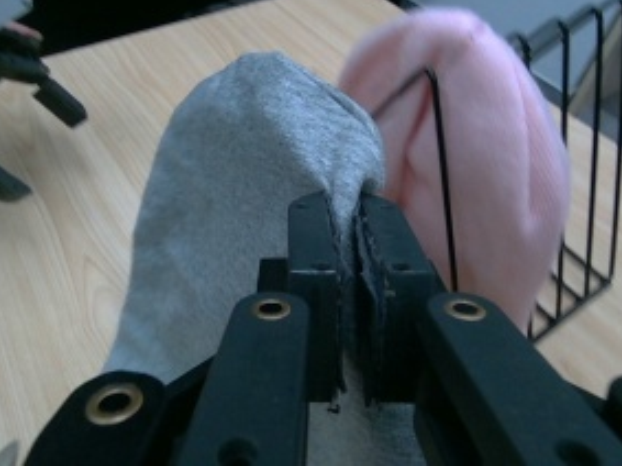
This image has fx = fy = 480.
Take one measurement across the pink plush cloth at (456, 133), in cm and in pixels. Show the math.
Physical size ~ 14.5 cm
Edge pixels: (400, 20), (535, 291)
Size in the image = sqrt((535 - 400)**2 + (291 - 20)**2) = 303 px
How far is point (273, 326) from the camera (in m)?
0.067
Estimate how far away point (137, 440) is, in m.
0.051
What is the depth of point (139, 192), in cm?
38.9
